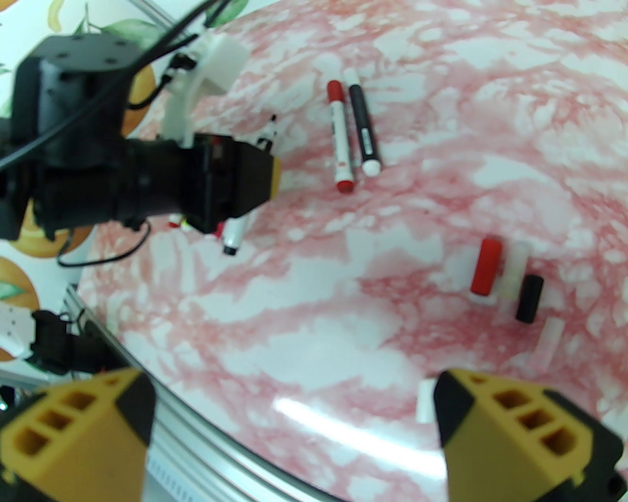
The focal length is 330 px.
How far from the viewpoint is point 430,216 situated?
239mm

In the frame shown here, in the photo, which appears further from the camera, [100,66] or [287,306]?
[287,306]

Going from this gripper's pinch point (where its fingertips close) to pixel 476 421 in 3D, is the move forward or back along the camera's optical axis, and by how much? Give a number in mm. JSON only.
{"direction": "back", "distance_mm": 26}

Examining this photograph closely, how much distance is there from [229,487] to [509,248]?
12.83 inches

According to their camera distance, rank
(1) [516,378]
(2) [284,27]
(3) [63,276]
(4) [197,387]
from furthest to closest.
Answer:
(3) [63,276], (2) [284,27], (4) [197,387], (1) [516,378]

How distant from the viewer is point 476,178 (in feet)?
0.740

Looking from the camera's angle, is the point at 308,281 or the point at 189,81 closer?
the point at 189,81

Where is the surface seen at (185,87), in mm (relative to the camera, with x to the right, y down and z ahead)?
(-76, -103, 200)

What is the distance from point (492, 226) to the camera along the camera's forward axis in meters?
0.208

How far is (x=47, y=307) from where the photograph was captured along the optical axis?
601 millimetres

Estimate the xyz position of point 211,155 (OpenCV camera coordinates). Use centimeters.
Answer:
(-5.4, -5.3, 20.4)

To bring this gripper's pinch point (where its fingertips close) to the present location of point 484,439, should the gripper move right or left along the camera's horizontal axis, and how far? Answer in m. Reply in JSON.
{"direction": "right", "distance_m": 0.046}

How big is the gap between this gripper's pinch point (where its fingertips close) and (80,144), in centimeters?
14.0

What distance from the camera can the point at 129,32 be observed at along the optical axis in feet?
2.081

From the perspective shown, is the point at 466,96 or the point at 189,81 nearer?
the point at 189,81

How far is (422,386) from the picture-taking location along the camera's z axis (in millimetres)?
191

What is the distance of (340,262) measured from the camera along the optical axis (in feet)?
0.888

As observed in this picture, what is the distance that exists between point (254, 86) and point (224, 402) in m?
0.417

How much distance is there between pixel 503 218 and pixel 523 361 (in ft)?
0.344

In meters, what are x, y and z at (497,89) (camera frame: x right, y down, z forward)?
(0.188, -0.136, 0.234)

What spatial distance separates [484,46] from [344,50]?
0.181 m

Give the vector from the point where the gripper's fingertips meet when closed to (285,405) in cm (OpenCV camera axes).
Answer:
(-1.0, 9.3, 15.9)

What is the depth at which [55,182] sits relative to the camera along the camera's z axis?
13.7cm

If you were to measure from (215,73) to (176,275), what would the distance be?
0.261 meters

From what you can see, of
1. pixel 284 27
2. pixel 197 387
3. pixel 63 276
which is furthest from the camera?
pixel 63 276

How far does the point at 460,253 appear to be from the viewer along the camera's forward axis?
216 millimetres

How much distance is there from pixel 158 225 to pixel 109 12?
636 millimetres
